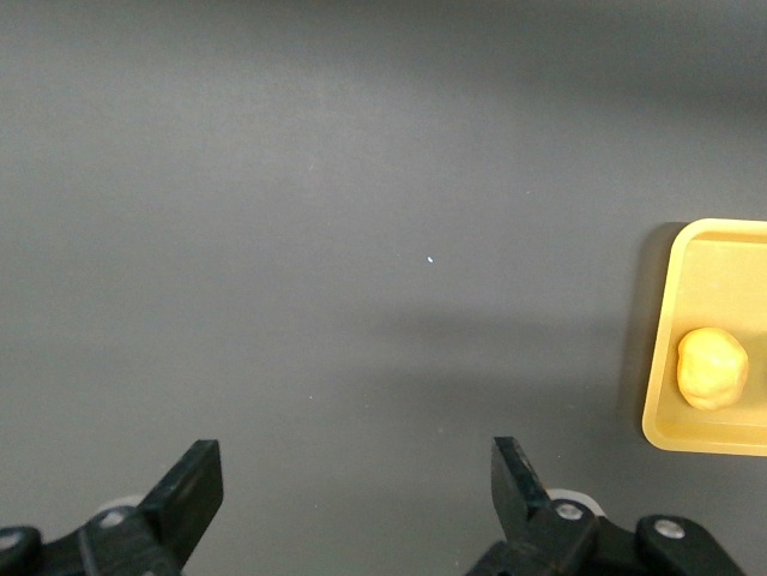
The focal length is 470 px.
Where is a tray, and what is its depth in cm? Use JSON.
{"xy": [717, 263], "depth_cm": 51.3}
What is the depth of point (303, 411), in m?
0.555
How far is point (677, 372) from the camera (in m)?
0.512
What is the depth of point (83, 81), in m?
0.492
